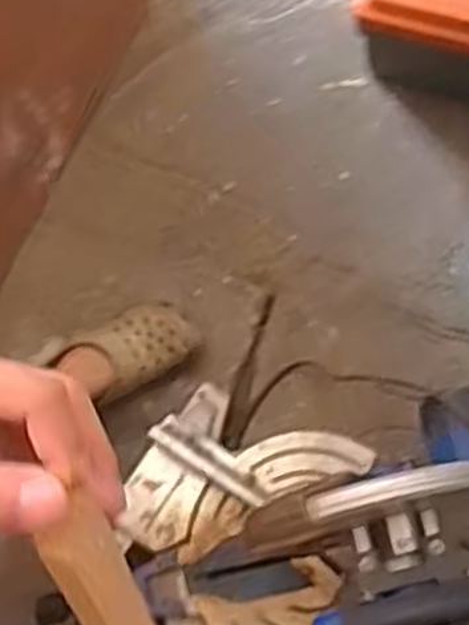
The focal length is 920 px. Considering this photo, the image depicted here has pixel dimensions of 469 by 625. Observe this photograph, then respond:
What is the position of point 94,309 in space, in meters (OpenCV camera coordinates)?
(-0.200, -0.008, 1.347)

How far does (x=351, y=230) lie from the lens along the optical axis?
1.36 metres

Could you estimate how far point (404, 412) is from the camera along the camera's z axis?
4.180 feet

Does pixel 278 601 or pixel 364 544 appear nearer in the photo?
pixel 364 544

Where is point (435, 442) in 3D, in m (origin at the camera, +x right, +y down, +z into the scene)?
(0.227, 0.143, 1.052)

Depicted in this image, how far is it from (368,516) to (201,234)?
61.5 centimetres

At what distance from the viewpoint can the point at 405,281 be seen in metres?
1.33

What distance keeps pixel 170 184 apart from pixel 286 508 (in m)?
0.67

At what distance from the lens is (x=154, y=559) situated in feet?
3.83

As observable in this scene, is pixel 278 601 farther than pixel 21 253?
No

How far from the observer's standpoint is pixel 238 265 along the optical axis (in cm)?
136.0

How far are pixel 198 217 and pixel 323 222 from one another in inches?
7.43

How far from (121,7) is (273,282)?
486mm

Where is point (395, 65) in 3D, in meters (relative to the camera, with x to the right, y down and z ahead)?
(0.252, -0.386, 1.394)

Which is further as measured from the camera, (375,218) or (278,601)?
(375,218)

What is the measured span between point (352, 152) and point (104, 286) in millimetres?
428

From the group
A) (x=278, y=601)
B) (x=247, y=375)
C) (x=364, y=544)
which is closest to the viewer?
(x=364, y=544)

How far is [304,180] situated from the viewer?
1394mm

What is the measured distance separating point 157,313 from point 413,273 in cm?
37.7

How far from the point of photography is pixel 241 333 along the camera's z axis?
1.33 metres

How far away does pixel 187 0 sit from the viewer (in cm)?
148.0

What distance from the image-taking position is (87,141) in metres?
1.41

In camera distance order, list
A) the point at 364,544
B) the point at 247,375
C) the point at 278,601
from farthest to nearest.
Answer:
the point at 247,375
the point at 278,601
the point at 364,544
